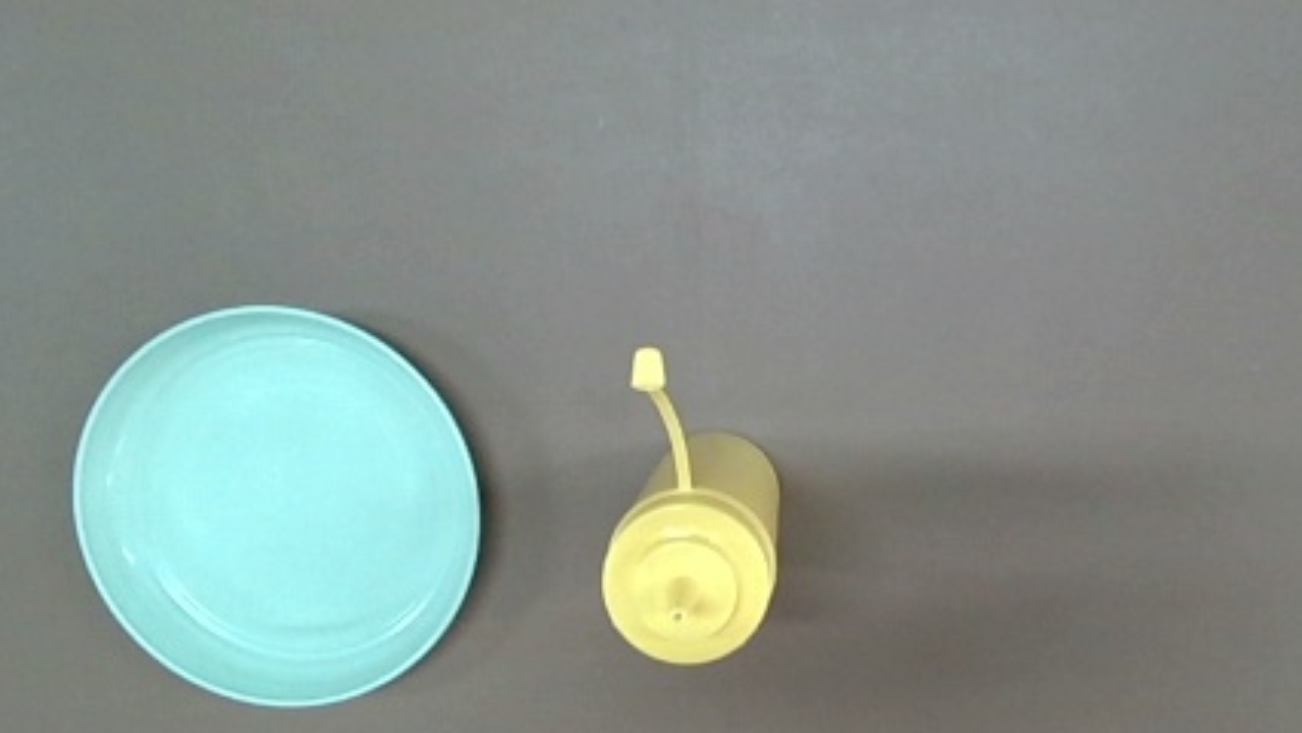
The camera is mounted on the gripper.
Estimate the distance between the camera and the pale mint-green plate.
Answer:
From the lens, the pale mint-green plate is about 58.4 centimetres away.
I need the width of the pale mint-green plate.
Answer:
The real width of the pale mint-green plate is roughly 19.7 centimetres.
